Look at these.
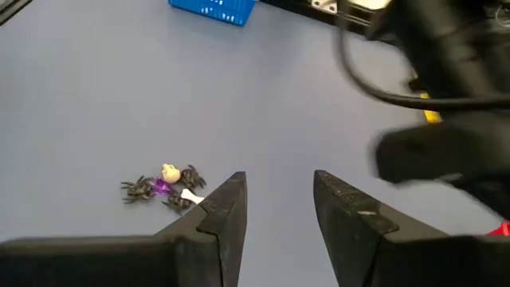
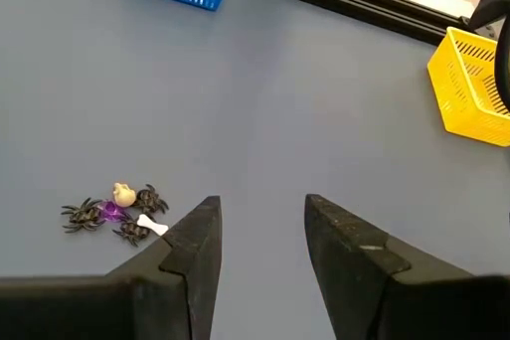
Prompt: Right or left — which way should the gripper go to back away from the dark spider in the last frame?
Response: right

